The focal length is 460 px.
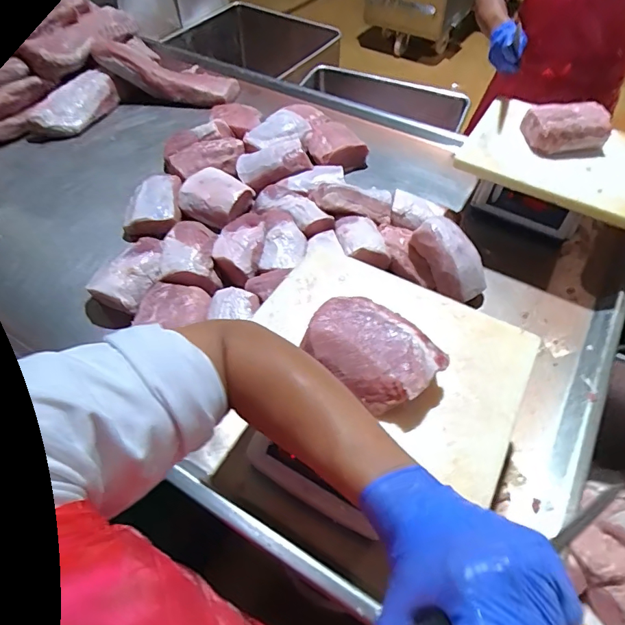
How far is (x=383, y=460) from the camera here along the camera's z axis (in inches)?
12.54

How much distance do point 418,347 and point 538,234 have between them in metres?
0.617

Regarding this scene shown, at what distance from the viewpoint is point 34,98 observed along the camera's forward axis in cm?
121.3

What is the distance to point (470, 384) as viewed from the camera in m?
0.604

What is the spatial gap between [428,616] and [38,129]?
1412 millimetres

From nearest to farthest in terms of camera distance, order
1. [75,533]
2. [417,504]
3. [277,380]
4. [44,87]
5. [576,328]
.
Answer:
[75,533], [417,504], [277,380], [576,328], [44,87]

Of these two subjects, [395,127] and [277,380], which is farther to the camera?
[395,127]

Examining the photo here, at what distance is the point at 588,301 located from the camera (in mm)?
920

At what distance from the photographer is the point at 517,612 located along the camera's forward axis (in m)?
0.214

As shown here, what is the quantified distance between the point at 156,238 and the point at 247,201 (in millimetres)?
214

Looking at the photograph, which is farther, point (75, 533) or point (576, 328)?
point (576, 328)

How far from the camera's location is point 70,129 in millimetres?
1225

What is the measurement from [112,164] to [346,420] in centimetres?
107.7

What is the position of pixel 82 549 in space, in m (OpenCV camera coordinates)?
(-0.119, 0.123, 0.236)

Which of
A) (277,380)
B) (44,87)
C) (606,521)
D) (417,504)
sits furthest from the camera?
(44,87)

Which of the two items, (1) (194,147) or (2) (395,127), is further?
(2) (395,127)

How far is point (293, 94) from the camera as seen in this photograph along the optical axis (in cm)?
139.9

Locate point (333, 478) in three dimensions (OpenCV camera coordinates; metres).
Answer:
(0.015, 0.119, 0.326)

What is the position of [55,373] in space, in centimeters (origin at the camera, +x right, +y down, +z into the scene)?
(-16.4, 3.9, 29.0)

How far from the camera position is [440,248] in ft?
2.834

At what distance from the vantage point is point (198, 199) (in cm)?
100.0

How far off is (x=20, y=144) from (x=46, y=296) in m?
0.596

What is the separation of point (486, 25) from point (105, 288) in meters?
1.152
